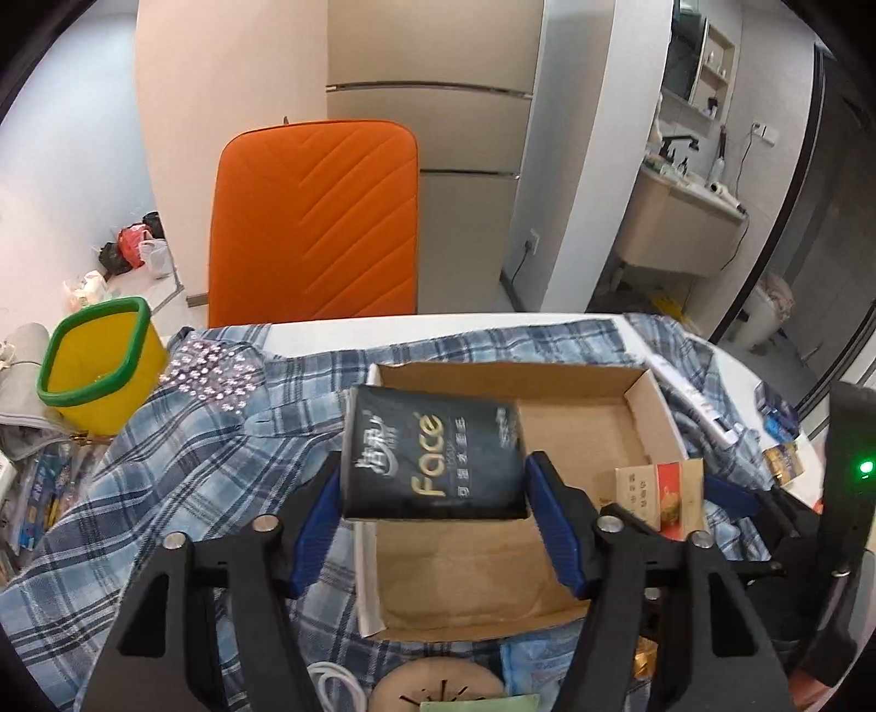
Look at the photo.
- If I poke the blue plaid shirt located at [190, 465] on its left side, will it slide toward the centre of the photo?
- Yes.
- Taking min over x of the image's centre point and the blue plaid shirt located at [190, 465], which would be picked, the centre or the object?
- The object.
